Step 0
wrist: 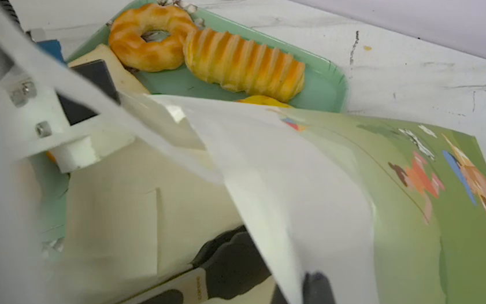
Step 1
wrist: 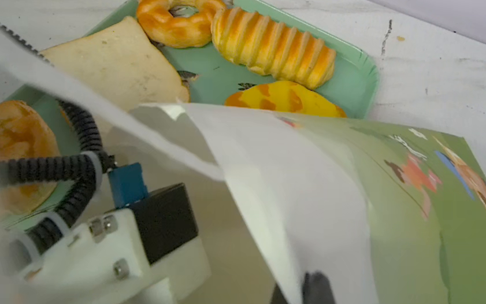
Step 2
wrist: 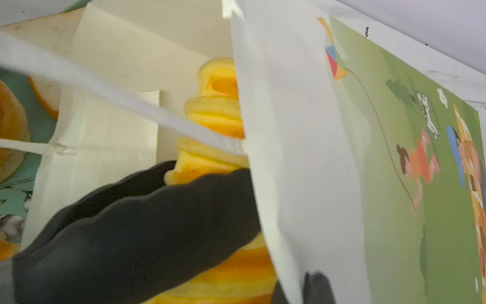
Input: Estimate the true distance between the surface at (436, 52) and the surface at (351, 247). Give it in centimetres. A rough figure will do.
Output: About 52 cm.
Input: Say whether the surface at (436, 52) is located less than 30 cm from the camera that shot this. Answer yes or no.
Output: No.
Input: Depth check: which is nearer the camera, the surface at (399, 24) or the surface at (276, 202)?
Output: The surface at (276, 202).
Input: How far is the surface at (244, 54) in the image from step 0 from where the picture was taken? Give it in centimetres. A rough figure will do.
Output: About 44 cm.
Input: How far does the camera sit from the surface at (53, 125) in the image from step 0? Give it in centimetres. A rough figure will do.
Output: About 19 cm.
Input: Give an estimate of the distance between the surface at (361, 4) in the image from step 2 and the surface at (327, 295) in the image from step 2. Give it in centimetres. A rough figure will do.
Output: About 55 cm.
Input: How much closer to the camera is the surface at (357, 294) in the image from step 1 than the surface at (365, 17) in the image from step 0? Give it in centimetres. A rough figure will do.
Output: 46 cm.
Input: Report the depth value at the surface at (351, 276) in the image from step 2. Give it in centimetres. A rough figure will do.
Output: About 10 cm.
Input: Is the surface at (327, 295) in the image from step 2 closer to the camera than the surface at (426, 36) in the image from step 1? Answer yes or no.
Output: Yes.
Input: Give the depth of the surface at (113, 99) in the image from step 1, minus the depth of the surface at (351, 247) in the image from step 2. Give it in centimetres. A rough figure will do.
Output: 29 cm.
